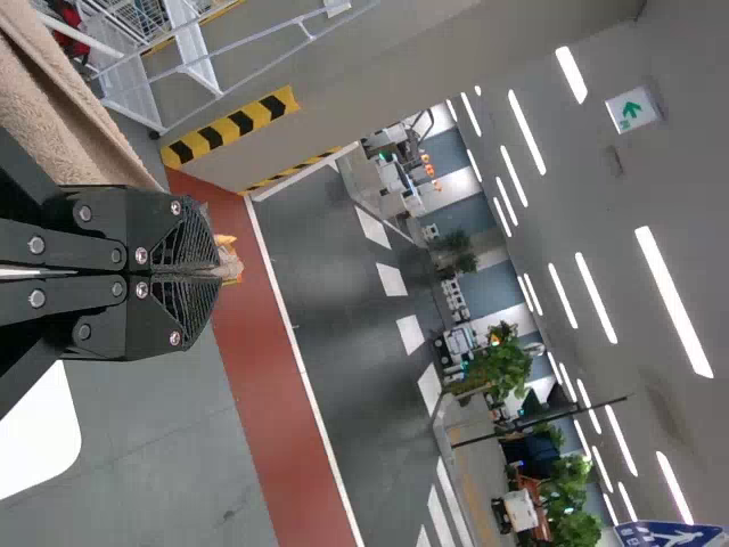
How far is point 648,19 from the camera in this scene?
2.470 metres

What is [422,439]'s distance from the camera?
5509 mm

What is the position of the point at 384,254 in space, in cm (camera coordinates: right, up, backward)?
(25.4, 27.9, -778.1)

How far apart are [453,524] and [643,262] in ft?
12.211

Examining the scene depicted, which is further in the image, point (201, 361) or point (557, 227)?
point (557, 227)

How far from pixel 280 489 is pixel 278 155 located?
189.9 cm

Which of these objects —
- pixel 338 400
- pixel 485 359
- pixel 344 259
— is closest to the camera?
pixel 338 400

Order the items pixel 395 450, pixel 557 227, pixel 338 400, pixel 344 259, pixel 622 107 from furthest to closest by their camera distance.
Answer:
pixel 557 227 → pixel 344 259 → pixel 395 450 → pixel 338 400 → pixel 622 107

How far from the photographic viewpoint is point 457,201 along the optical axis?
1069.3 centimetres

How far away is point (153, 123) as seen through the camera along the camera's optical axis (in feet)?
7.476

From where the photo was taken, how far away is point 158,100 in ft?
7.912

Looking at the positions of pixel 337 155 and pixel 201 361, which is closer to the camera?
pixel 201 361

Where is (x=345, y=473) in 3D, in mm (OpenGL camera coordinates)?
(-167, -1416, -3114)

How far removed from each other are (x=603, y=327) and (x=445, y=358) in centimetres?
388.5

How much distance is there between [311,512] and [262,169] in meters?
2.070

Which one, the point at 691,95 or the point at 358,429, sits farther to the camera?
the point at 358,429

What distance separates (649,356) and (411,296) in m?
4.720

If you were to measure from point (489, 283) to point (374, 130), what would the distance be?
8277mm

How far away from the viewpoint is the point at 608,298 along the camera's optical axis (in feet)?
17.758

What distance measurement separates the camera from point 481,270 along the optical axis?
10614 mm

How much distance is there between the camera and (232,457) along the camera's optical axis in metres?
2.049

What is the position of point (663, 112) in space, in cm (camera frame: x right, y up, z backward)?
(175.8, 95.2, -265.9)

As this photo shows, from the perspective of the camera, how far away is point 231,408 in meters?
2.181
